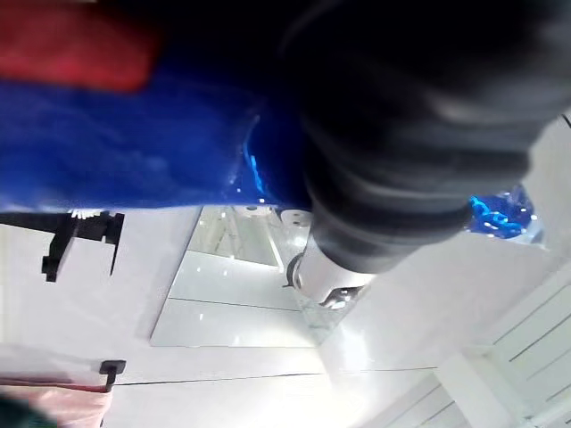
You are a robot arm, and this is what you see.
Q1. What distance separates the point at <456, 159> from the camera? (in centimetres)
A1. approximately 7.9 centimeters

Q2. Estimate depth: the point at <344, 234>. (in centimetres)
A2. approximately 9.3 centimeters

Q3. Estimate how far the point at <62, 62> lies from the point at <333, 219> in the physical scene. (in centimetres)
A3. approximately 9.2 centimeters

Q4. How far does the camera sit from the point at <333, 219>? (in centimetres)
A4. approximately 9.0 centimeters

